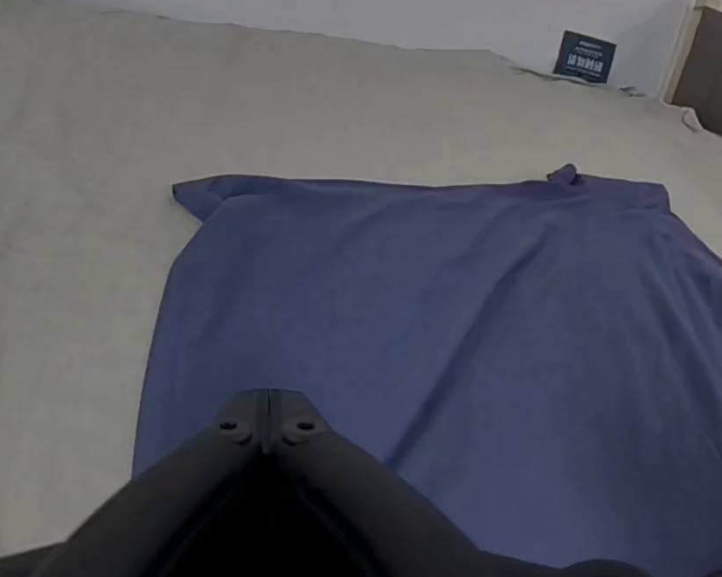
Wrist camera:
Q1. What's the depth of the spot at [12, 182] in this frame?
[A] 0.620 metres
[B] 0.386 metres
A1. B

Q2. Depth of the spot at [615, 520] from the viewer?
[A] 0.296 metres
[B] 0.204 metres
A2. A

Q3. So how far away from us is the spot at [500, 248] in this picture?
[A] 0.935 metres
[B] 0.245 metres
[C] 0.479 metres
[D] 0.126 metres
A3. C

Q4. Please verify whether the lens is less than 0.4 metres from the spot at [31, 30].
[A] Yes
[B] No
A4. B

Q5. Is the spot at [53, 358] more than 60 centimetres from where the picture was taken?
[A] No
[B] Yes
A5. A

